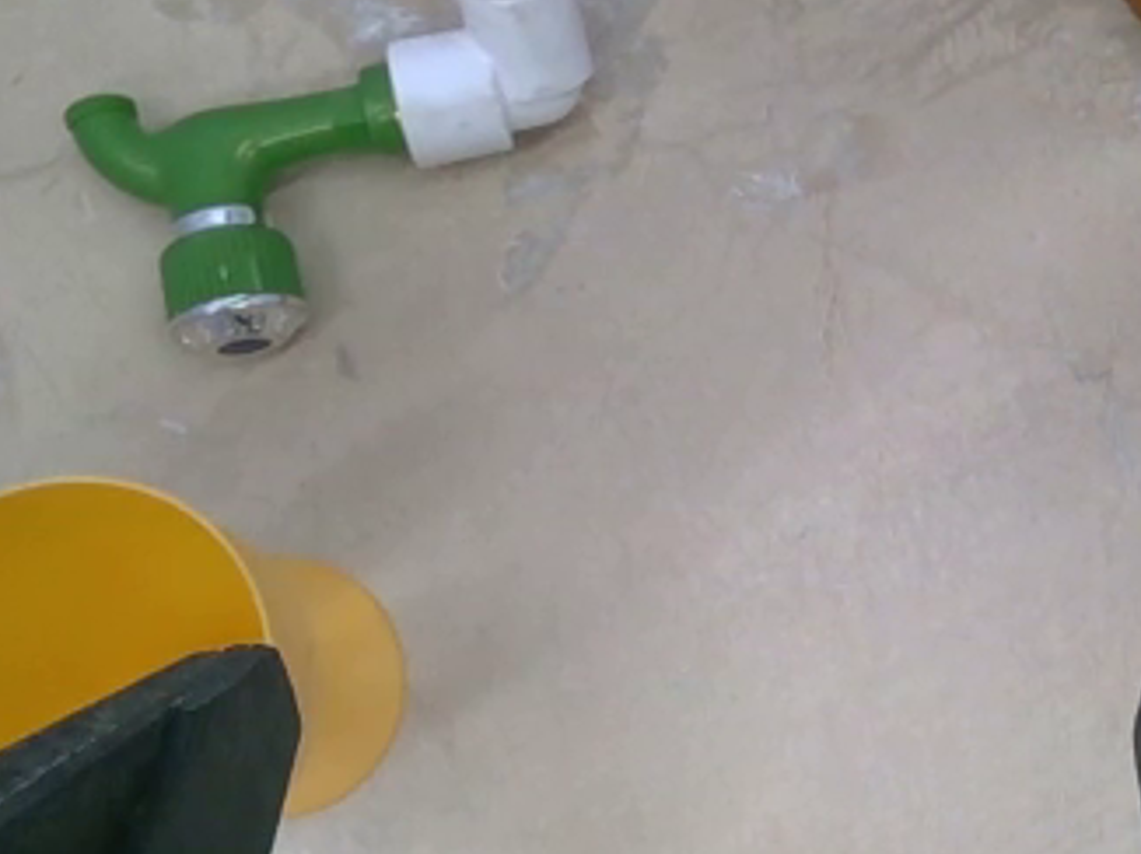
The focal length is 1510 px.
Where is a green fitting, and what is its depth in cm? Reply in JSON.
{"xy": [204, 166], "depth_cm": 42.8}
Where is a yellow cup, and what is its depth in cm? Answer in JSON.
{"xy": [71, 586], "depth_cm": 31.3}
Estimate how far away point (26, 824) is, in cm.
9.6
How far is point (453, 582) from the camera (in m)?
0.446
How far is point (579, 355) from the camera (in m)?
0.458
